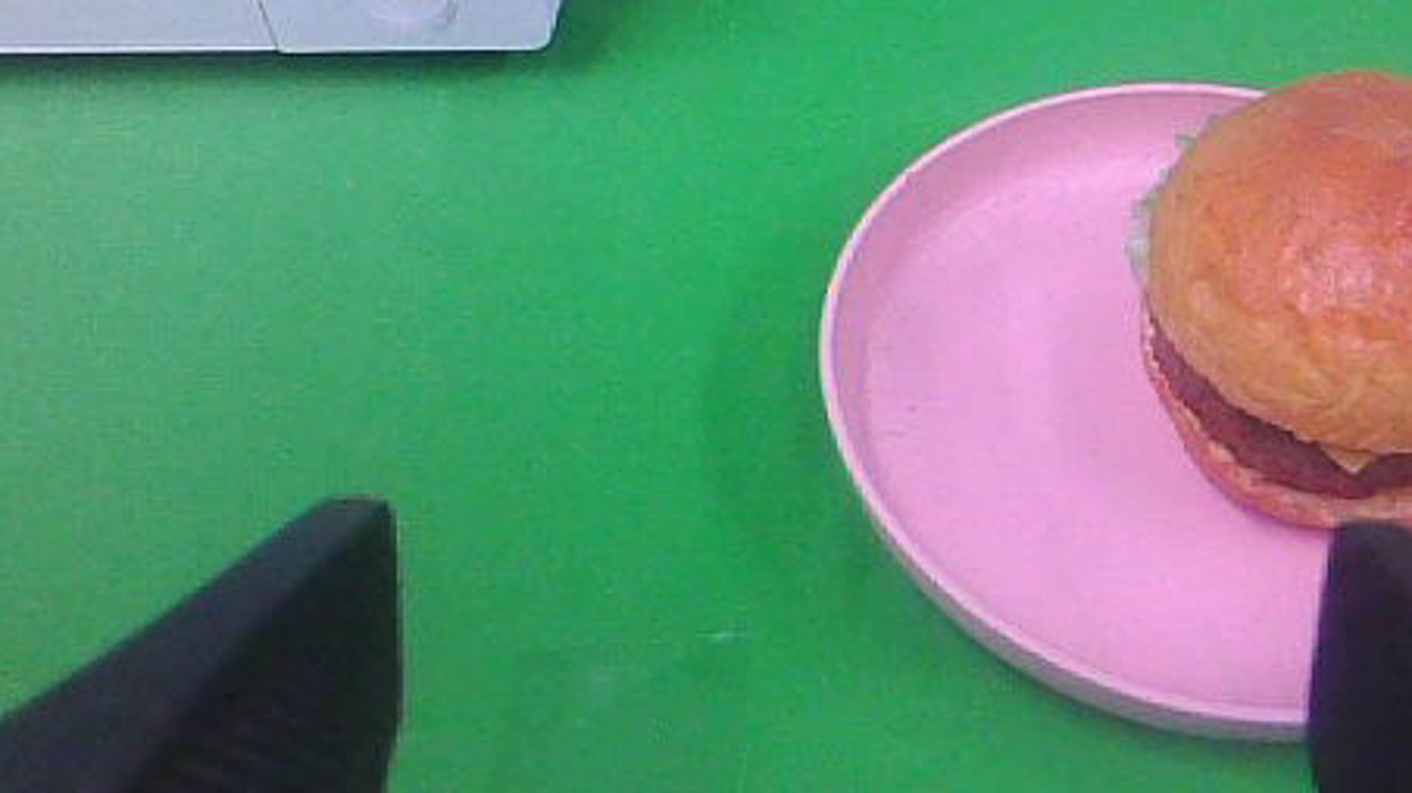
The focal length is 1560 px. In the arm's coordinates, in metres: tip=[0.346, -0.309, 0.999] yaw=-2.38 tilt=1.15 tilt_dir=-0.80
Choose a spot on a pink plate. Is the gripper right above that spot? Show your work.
Pink plate: at (998, 426)
Going straight down, the gripper lands: below the image
Error right in the image ≈ 0.038 m
Error up in the image ≈ 0.193 m
Image right, in the arm's axes = (cos(yaw), sin(yaw)) = (cos(-2.38), sin(-2.38)) = (-0.724, -0.690)
Image up, in the arm's axes = (-sin(yaw), cos(yaw)) = (0.690, -0.724)
Move = error right · image right + error up · image up = 0.038 · (-0.724, -0.690) + 0.193 · (0.690, -0.724) = (0.106, -0.166) m
Goal = tip + move = (0.346, -0.309) + (0.106, -0.166) = (0.452, -0.475) m
Distance to move = √(0.106² + (-0.166)²) = 0.197 m
Lined up (within 0.02 m)? 0.197 ≥ 0.02, so no
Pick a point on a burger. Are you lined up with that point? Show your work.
Burger: at (1369, 285)
Going straight down, the gripper lands: below the image
Error right in the image ≈ 0.109 m
Error up in the image ≈ 0.160 m
Image right, in the arm's axes = (cos(yaw), sin(yaw)) = (cos(-2.38), sin(-2.38)) = (-0.724, -0.690)
Image up, in the arm's axes = (-sin(yaw), cos(yaw)) = (0.690, -0.724)
Move = error right · image right + error up · image up = 0.109 · (-0.724, -0.690) + 0.160 · (0.690, -0.724) = (0.031, -0.191) m
Goal = tip + move = (0.346, -0.309) + (0.031, -0.191) = (0.377, -0.500) m
Distance to move = √(0.031² + (-0.191)²) = 0.193 m
Lined up (within 0.02 m)? 0.193 ≥ 0.02, so no
